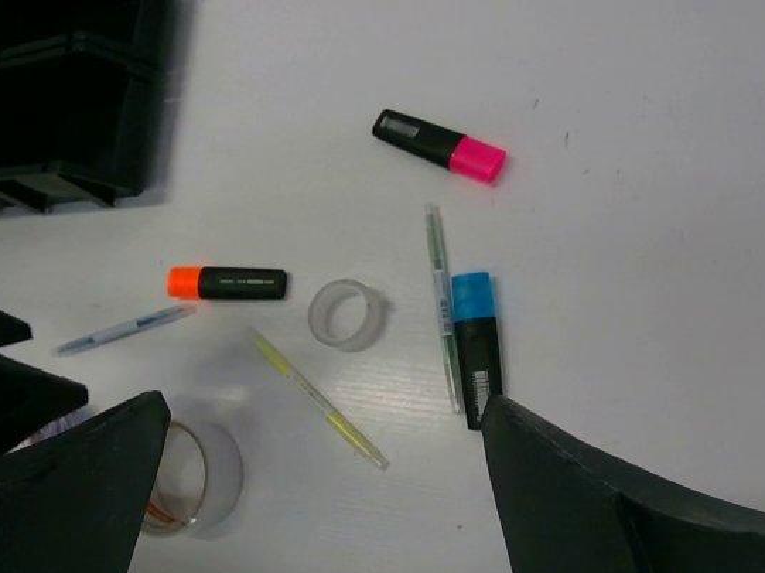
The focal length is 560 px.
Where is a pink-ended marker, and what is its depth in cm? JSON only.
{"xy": [467, 156], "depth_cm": 39.2}
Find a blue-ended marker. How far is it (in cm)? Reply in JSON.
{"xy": [168, 314], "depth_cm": 47.3}
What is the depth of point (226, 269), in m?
0.450
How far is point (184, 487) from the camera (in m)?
0.440
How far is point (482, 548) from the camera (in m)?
0.354
